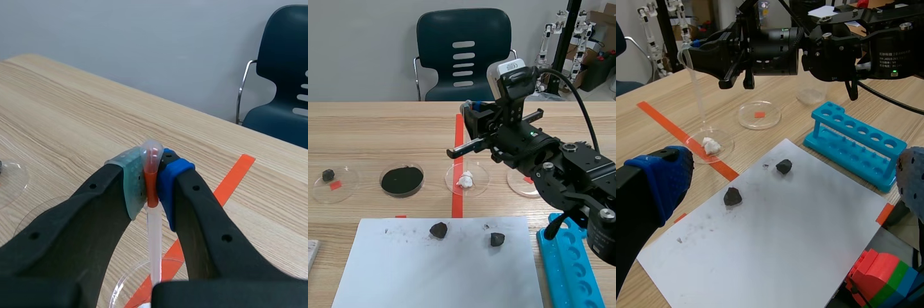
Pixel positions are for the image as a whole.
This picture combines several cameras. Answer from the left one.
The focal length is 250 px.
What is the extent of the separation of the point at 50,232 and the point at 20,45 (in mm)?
1063

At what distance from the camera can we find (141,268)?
24.4 cm

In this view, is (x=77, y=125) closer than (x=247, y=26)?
Yes

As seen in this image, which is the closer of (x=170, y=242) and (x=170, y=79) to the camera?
(x=170, y=242)

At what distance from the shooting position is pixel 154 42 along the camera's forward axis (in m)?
0.907

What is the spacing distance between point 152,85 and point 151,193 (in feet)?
3.145

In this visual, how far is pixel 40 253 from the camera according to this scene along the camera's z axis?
60 millimetres

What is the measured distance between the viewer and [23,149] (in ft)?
1.293

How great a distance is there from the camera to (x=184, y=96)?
1.050 metres

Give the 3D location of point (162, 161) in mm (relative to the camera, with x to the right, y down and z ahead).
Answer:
(4, 3, 107)

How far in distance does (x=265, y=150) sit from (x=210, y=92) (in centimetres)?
72.2

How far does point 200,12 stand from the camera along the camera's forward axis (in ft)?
2.710

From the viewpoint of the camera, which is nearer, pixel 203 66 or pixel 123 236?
pixel 123 236

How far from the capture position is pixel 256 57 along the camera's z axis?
2.982ft

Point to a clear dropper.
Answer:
[153,237]

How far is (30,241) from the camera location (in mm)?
64

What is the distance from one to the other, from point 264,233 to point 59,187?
252 millimetres

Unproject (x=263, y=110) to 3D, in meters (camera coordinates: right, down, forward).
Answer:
(0.433, -0.174, 0.958)
